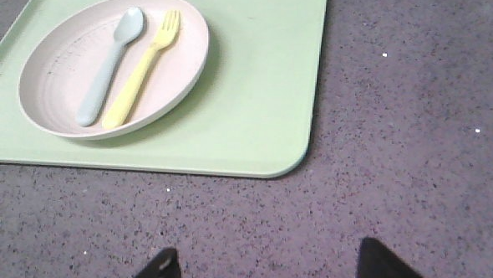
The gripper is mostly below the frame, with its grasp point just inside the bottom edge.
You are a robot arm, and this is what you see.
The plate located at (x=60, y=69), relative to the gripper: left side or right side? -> Left
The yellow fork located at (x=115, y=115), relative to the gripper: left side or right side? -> Left
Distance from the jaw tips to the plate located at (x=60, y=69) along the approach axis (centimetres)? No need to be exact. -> Approximately 37 cm
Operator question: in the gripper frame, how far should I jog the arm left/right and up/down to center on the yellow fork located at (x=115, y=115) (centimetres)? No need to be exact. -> Left by 15 cm; down by 3 cm
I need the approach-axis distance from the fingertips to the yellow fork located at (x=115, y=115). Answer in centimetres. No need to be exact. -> Approximately 29 cm
